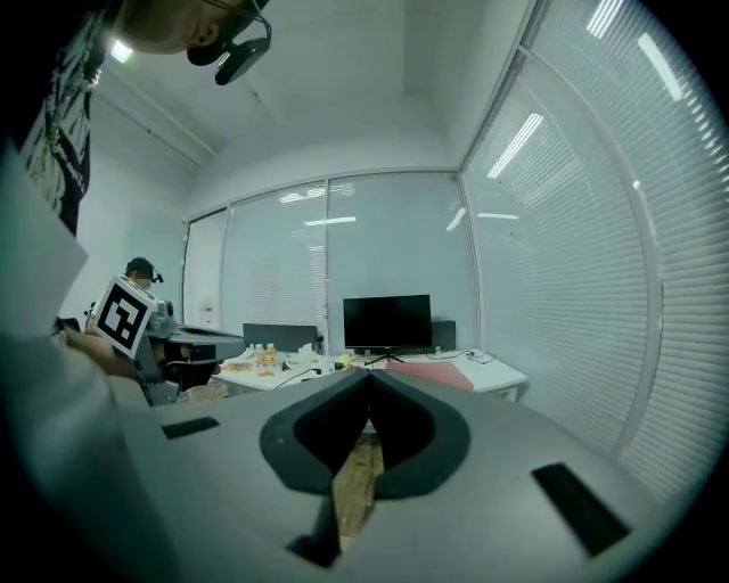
camera depth of the monitor at pixel x=386, y=321 - 117.5 cm
farther item, the surface at x=345, y=163 vs the surface at x=452, y=354 - The surface at x=345, y=163
desk (x, y) - x=492, y=374
